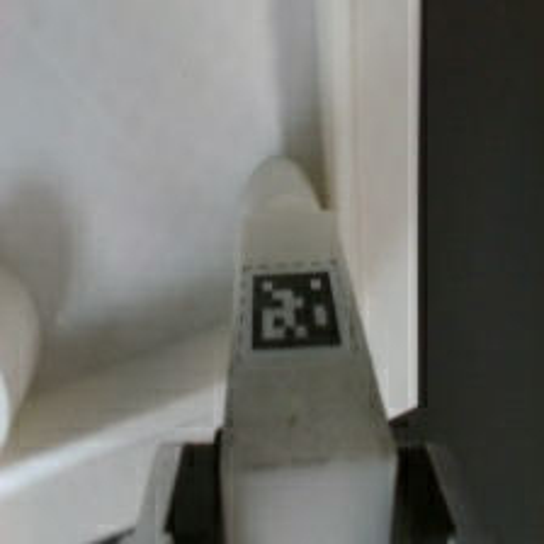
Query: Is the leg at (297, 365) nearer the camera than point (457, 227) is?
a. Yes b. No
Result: a
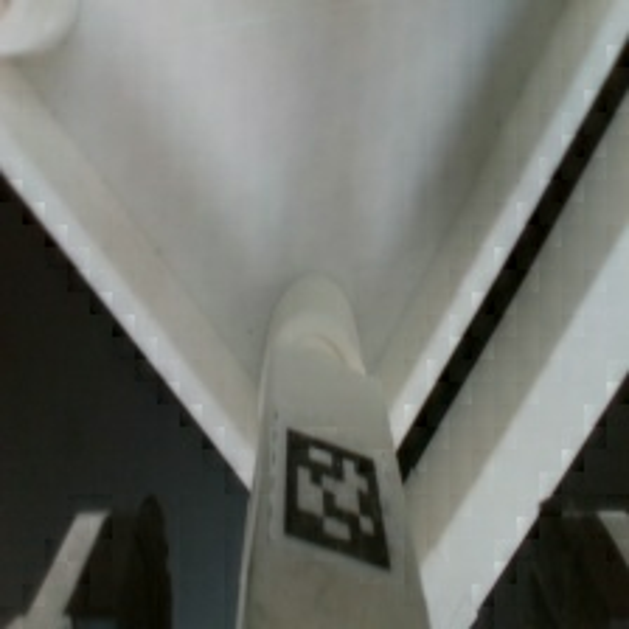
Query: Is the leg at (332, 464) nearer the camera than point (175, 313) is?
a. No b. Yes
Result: b
